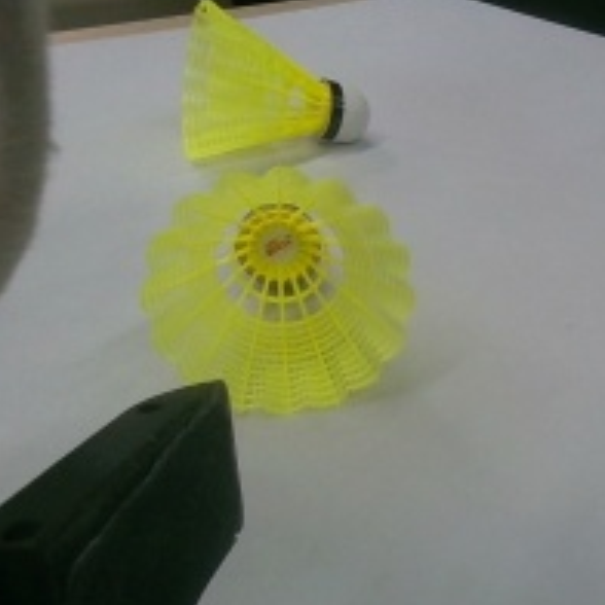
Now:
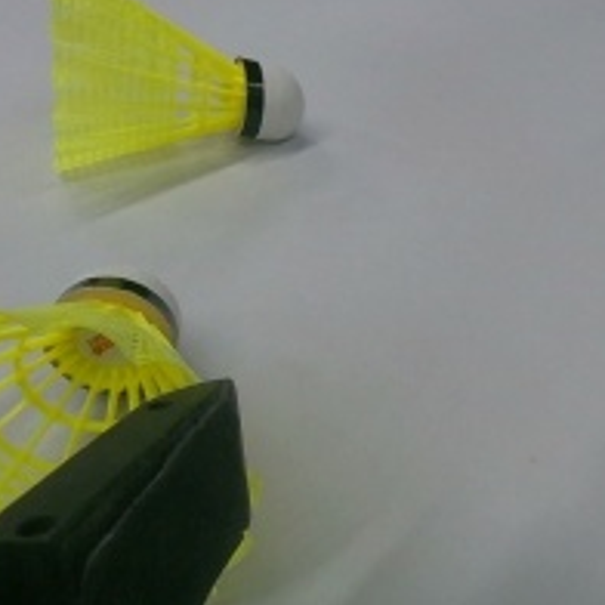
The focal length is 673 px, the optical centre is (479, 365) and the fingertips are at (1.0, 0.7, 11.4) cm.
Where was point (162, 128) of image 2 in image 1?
[267, 127]
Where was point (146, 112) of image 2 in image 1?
[256, 114]
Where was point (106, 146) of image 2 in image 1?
[226, 140]
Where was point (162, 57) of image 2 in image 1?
[269, 73]
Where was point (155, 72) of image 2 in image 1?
[264, 84]
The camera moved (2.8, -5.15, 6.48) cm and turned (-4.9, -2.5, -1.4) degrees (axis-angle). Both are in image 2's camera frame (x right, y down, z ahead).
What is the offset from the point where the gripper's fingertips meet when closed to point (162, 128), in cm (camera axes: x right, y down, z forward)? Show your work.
Match in image 1: (267, 127)
Lens distortion: small
Without the rotation = (267, 127) rotated by (4.9, 2.5, 1.4) degrees = (299, 59)
Shift in x = 299 - 162 = 137 px
Pixels from centre = 299 - 479 = -180 px
Depth = (focal length * move right - pixels from centre * move ahead) / shift = (673 * 2.8 - (-180) * 6.48) / 137 = (1884.4 - (-1166.4)) / 137 = 3050.8 / 137 = 22.3 cm
Right of the camera = (x - centre x) * depth / focal length = (162 - 479) * 22.3 / 673 = -10.5 cm
Down from the camera = (y - centre y) * depth / focal length = (128 - 365) * 22.3 / 673 = -7.9 cm
Offset = (right, down, depth) - fingertips = (-10.5, -7.9, 22.3) - (1.0, 0.7, 11.4) = (-11.5, -8.6, 10.9) cm
Between the fingers? no
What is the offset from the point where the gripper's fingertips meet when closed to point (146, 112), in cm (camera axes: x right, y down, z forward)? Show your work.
Match in image 1: (256, 114)
Lens distortion: small
Without the rotation = (256, 114) rotated by (4.9, 2.5, 1.4) degrees = (288, 45)
Shift in x = 288 - 146 = 142 px
Pixels from centre = 288 - 479 = -191 px
Depth = (focal length * move right - pixels from centre * move ahead) / shift = (673 * 2.8 - (-191) * 6.48) / 142 = (1884.4 - (-1237.68)) / 142 = 3122.08 / 142 = 22.0 cm
Right of the camera: about -11.0 cm
Down from the camera: about -8.4 cm
Offset = (right, down, depth) - fingertips = (-11.0, -8.4, 22.0) - (1.0, 0.7, 11.4) = (-12.0, -9.1, 10.6) cm
Between the fingers? no
